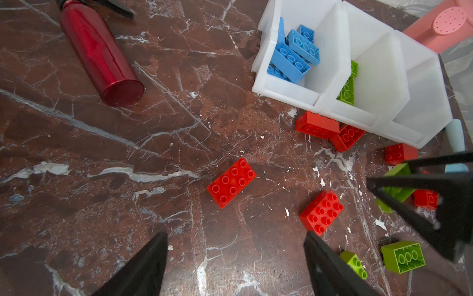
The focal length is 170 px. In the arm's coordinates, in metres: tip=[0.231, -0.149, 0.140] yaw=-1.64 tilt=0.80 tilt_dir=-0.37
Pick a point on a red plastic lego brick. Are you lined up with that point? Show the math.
Red plastic lego brick: at (234, 180)
Where the gripper would land if lowered straight down: (204, 218)
Error right in the picture ≈ 0.035 m
Error up in the picture ≈ 0.046 m
Picture right, in the arm's axes = (cos(yaw), sin(yaw)) = (cos(-1.64), sin(-1.64)) = (-0.069, -0.998)
Picture up, in the arm's axes = (-sin(yaw), cos(yaw)) = (0.998, -0.069)
Move = error right × picture right + error up × picture up = 0.035 × (-0.069, -0.998) + 0.046 × (0.998, -0.069) = (0.043, -0.038) m
New position = tip + move = (0.231, -0.149) + (0.043, -0.038) = (0.274, -0.187) m
Length of the move = √(0.043² + (-0.038)²) = 0.057 m
Lined up (within 0.02 m)? 0.057 ≥ 0.02, so no
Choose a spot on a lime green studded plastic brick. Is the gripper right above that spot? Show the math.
Lime green studded plastic brick: at (403, 255)
Where the gripper would land if lowered straight down: (204, 218)
Error right in the picture ≈ 0.317 m
Error up in the picture ≈ -0.060 m
Picture right, in the arm's axes = (cos(yaw), sin(yaw)) = (cos(-1.64), sin(-1.64)) = (-0.069, -0.998)
Picture up, in the arm's axes = (-sin(yaw), cos(yaw)) = (0.998, -0.069)
Move = error right × picture right + error up × picture up = 0.317 × (-0.069, -0.998) + (-0.060) × (0.998, -0.069) = (-0.082, -0.312) m
New position = tip + move = (0.231, -0.149) + (-0.082, -0.312) = (0.149, -0.461) m
Length of the move = √((-0.082)² + (-0.312)²) = 0.323 m
Lined up (within 0.02 m)? 0.323 ≥ 0.02, so no
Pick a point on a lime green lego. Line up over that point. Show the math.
Lime green lego: at (398, 192)
Where the gripper would land if lowered straight down: (204, 218)
Error right in the picture ≈ 0.208 m
Error up in the picture ≈ 0.028 m
Picture right, in the arm's axes = (cos(yaw), sin(yaw)) = (cos(-1.64), sin(-1.64)) = (-0.069, -0.998)
Picture up, in the arm's axes = (-sin(yaw), cos(yaw)) = (0.998, -0.069)
Move = error right × picture right + error up × picture up = 0.208 × (-0.069, -0.998) + 0.028 × (0.998, -0.069) = (0.014, -0.210) m
New position = tip + move = (0.231, -0.149) + (0.014, -0.210) = (0.245, -0.359) m
Length of the move = √(0.014² + (-0.210)²) = 0.210 m
Already lined up (within 0.02 m)? 0.210 ≥ 0.02, so no
